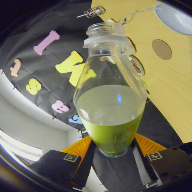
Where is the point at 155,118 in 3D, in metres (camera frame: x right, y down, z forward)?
(0.685, 0.310, 0.804)

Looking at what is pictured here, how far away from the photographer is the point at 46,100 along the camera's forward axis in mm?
1018

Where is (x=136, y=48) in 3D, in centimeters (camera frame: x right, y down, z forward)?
(23.4, -34.8, 42.0)

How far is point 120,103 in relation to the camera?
60 millimetres

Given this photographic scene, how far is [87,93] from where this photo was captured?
0.211 ft

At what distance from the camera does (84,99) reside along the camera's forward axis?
0.066m

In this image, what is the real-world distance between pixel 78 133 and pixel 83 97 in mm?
1927

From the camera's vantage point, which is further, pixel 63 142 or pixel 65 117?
pixel 63 142

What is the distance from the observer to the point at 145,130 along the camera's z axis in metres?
0.813

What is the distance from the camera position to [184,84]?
17.8 centimetres

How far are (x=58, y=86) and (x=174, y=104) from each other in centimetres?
103.8

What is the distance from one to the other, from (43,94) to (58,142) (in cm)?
167.2

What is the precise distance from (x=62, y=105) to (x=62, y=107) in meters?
0.057

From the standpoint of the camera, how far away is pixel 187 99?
0.627 feet

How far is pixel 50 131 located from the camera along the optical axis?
5.884ft

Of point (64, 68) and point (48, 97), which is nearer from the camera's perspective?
point (64, 68)

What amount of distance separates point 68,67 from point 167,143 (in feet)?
4.376

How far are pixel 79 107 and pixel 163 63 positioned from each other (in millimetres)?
397

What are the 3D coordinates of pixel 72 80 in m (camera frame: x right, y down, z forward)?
(-0.241, -0.175, 0.851)

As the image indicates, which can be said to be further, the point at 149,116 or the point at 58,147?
the point at 58,147

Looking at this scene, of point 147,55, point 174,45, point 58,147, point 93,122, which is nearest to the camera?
point 93,122

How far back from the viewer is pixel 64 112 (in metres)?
1.201

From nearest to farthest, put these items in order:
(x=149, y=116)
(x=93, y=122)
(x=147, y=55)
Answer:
(x=93, y=122)
(x=147, y=55)
(x=149, y=116)
